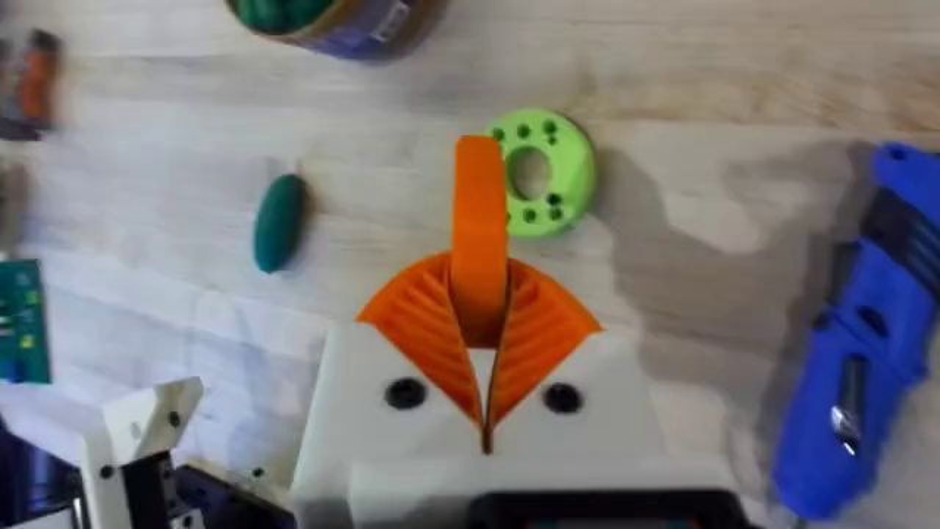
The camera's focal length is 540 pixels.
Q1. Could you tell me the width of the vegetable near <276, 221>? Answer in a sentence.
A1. The span of the vegetable near <276, 221> from edge to edge is 4.4 centimeters.

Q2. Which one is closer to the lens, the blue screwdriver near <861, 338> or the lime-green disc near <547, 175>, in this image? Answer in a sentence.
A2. In the comparison between the blue screwdriver near <861, 338> and the lime-green disc near <547, 175>, the closer to the camera is the blue screwdriver.

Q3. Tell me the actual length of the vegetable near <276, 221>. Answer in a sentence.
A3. The longest side of the vegetable near <276, 221> is approximately 9.2 centimeters.

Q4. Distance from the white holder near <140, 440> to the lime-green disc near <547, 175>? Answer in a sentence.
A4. The actual distance between the lime-green disc near <547, 175> and the white holder near <140, 440> is close to 31.3 centimeters.

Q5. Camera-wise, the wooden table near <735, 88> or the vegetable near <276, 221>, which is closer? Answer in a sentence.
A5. When the wooden table near <735, 88> and the vegetable near <276, 221> are compared by distance to the camera, the closer is the wooden table.

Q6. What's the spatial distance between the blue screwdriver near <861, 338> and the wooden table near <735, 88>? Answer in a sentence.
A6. Between the blue screwdriver near <861, 338> and the wooden table near <735, 88>, the distance is 16.1 centimeters.

